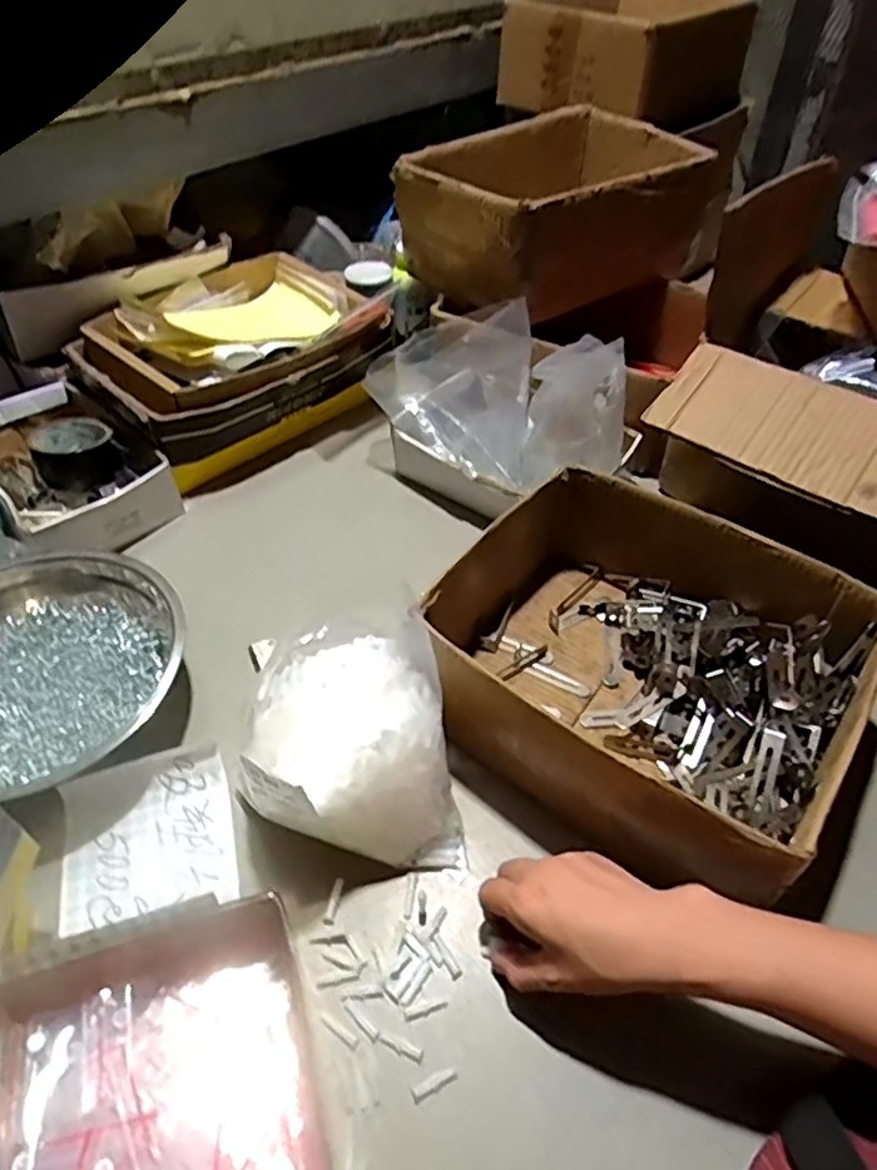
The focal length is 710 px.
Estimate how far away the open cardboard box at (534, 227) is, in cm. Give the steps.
Endpoints: (406, 250), (718, 161)
Real span ~ 40.7 cm
Span in the image = sqrt((718 - 406)**2 + (250 - 161)**2) = 324 px
Distance from the camera = focal length * real span / span in the image = 710 * 40.7 / 324 = 89.2 cm
